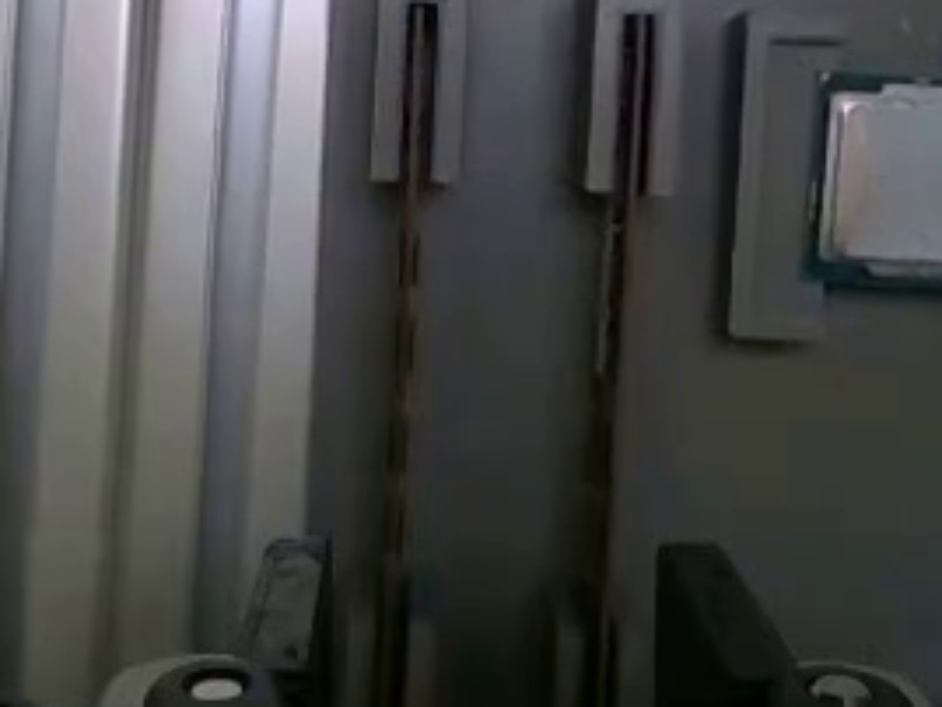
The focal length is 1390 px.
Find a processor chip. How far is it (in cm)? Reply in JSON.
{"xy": [922, 155], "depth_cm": 23.9}
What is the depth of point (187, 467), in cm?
26.0
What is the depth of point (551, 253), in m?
0.251
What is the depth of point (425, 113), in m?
0.244
